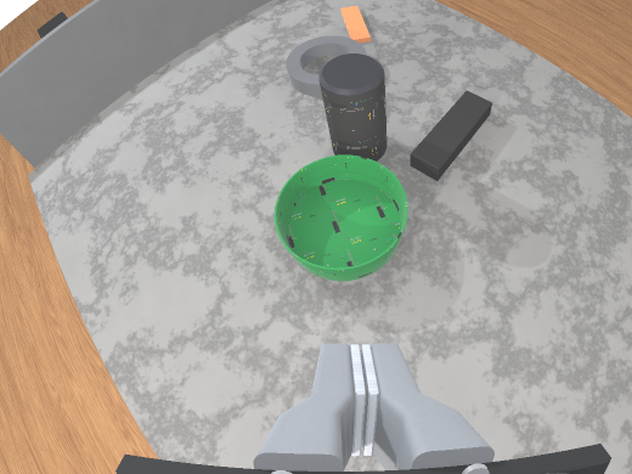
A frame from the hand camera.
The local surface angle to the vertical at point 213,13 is 0 degrees.
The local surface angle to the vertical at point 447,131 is 90 degrees.
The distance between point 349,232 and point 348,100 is 138 mm.
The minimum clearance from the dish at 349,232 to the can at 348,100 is 14 mm.
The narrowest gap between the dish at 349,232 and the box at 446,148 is 45 mm.
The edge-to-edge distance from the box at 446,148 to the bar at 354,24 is 190 mm.
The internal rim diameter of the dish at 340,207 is 131 mm.
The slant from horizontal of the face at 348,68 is 0 degrees.
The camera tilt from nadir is 29 degrees.
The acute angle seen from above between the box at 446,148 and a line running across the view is 49 degrees.
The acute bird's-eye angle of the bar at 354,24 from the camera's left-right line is 83 degrees.
